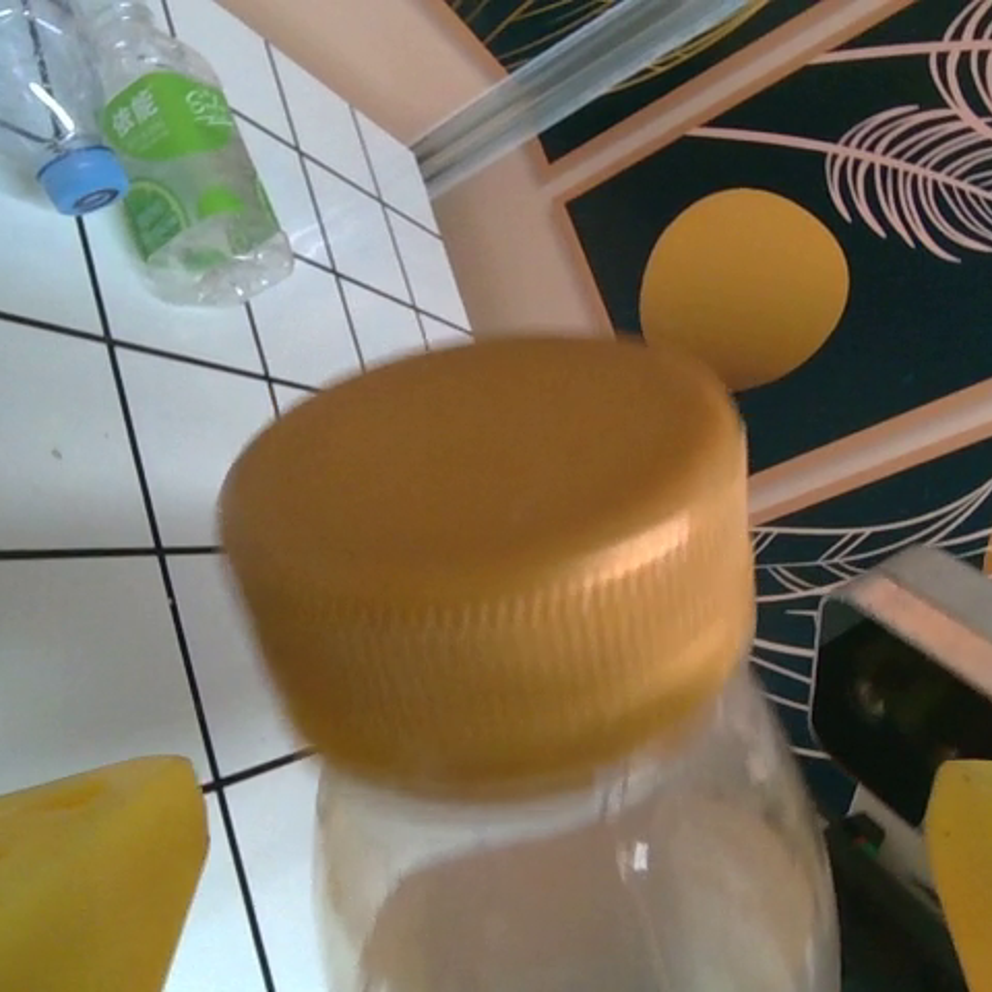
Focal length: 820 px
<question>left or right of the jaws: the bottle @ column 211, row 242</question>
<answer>Left.</answer>
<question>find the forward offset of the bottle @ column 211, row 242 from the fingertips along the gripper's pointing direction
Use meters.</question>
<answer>Roughly 0.33 meters.</answer>
